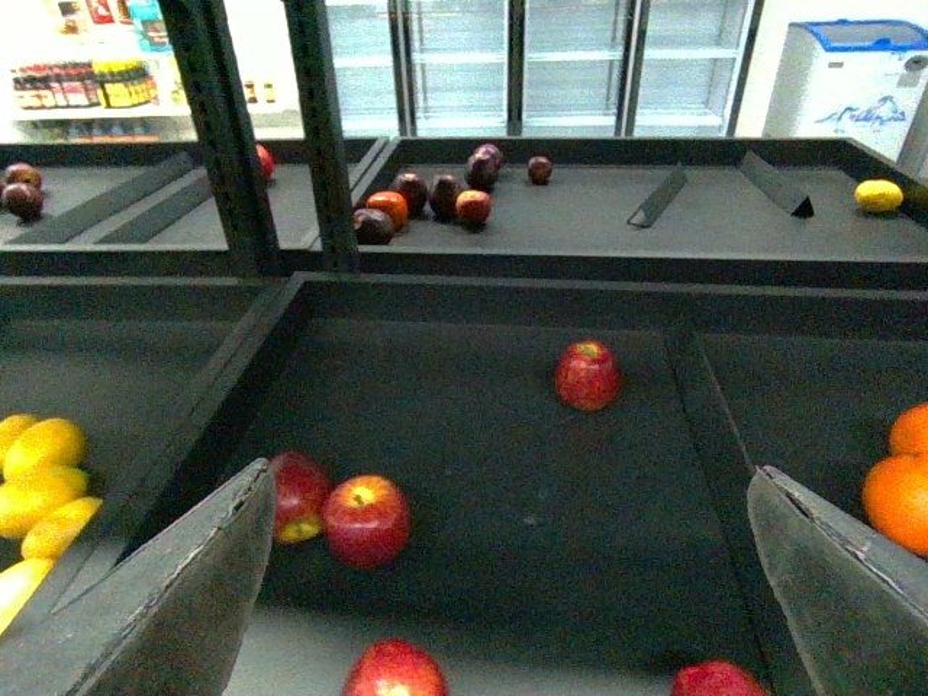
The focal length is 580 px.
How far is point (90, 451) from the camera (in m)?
0.71
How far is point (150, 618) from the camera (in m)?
0.07
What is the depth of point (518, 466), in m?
0.66
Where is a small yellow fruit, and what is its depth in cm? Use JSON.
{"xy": [877, 195], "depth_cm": 124.7}
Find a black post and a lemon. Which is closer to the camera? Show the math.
Black post: pixel (197, 25), depth ≈ 71.7 cm
Lemon: pixel (52, 442), depth ≈ 65.0 cm
Depths: 65.0 < 71.7
Answer: lemon
